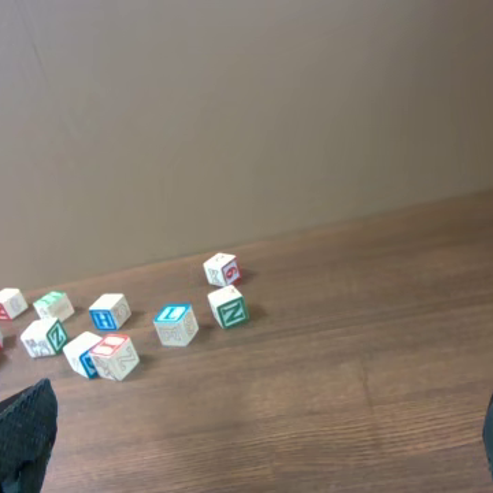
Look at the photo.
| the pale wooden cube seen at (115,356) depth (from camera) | 411 millimeters |
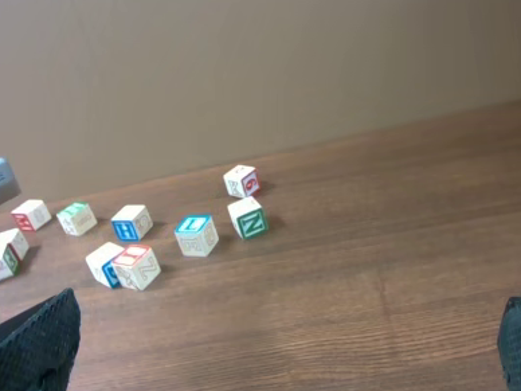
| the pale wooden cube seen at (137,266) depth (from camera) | 412 millimeters |
